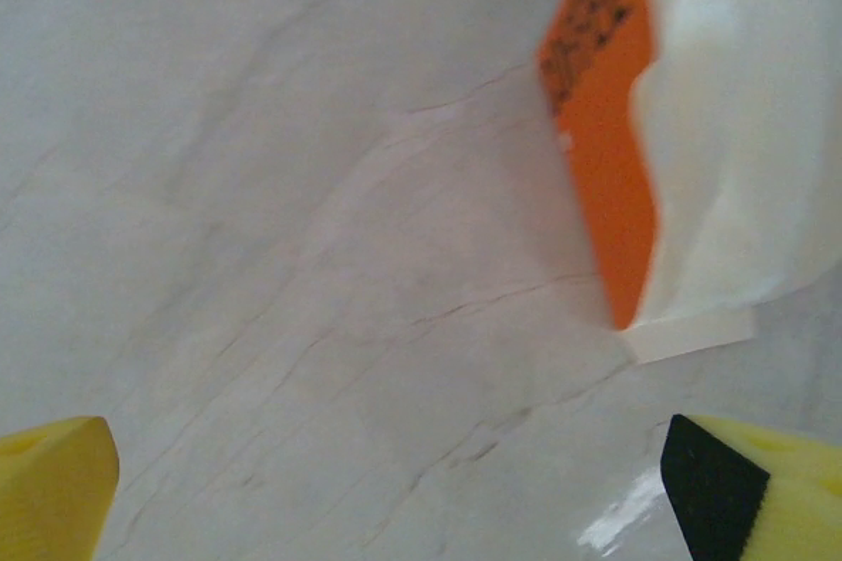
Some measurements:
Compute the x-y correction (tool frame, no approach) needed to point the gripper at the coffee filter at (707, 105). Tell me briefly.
About 7.6 cm right and 4.2 cm up.
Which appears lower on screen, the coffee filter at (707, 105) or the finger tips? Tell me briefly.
The finger tips are lower in the image.
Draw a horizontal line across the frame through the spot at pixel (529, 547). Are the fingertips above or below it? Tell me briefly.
In the frame, the fingertips are above the spot at pixel (529, 547).
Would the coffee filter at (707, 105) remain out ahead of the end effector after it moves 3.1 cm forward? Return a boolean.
True
